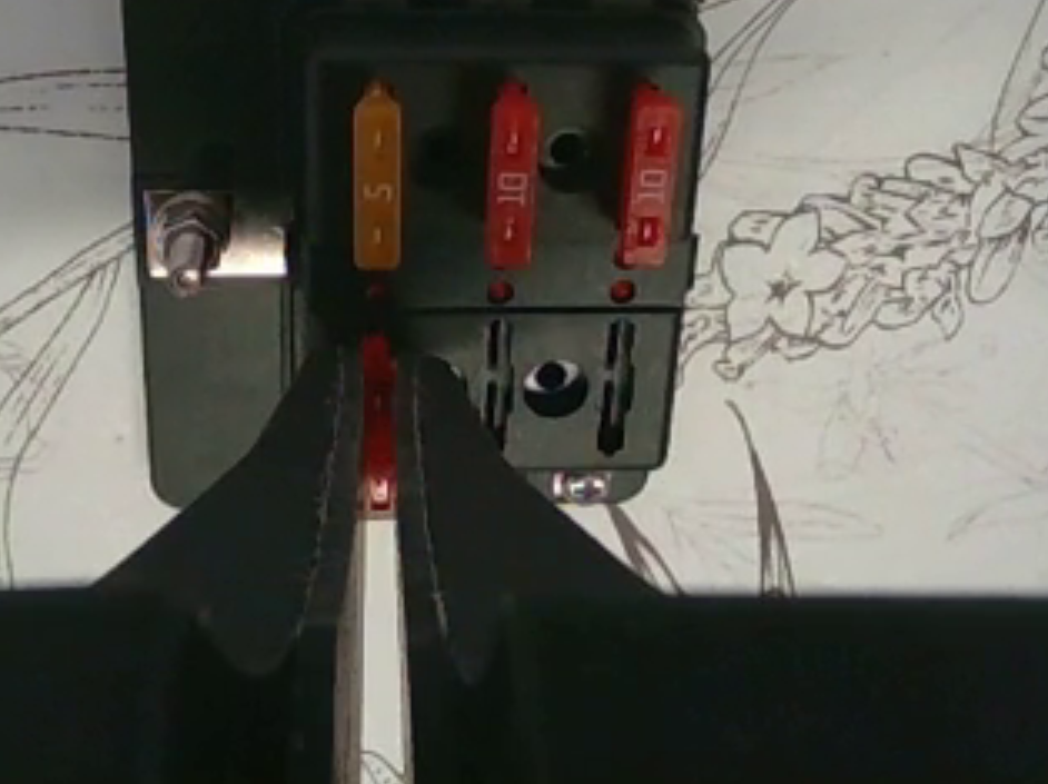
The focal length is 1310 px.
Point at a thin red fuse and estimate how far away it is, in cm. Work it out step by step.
Pixel: (659, 118)
Edges: (641, 264), (660, 91)
Apparent span = sqrt((660 - 641)^2 + (264 - 91)^2) = 174 px
Physical span: about 2.1 cm
Distance from the camera = focal length * physical span / apparent span = 1310 * 2.1 / 174 = 15.8 cm
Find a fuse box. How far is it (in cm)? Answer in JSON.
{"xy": [415, 108], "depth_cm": 14.8}
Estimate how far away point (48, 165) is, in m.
0.170
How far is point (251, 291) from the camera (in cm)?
17.4
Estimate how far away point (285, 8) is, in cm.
15.7
